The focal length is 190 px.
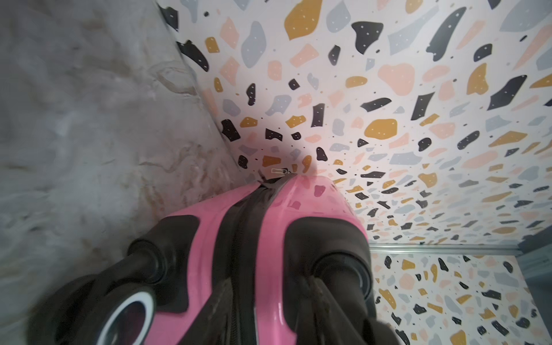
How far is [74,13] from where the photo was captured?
0.159 m

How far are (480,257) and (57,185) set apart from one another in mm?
1205

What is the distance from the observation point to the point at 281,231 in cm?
16.3

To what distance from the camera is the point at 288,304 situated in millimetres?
141

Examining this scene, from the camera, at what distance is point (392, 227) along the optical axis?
2.355 ft

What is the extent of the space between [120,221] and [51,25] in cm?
15.3

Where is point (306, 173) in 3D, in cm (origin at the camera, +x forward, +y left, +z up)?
(51.4, -9.0, 1.5)

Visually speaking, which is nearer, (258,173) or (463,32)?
(463,32)

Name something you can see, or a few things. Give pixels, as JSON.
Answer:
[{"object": "black zipper band", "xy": [239, 239]}]

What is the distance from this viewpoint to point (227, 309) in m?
0.078

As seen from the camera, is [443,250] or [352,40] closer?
[352,40]

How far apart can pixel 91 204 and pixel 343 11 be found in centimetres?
34.3

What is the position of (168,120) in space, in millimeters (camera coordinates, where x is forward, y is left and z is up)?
(253, 136, 73)

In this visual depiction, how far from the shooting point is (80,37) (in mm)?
163

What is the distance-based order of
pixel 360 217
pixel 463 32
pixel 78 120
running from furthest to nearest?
pixel 360 217 > pixel 463 32 > pixel 78 120

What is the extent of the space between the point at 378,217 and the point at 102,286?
2.388ft

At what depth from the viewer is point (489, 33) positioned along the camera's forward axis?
10.12 inches

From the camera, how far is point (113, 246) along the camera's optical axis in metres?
0.180
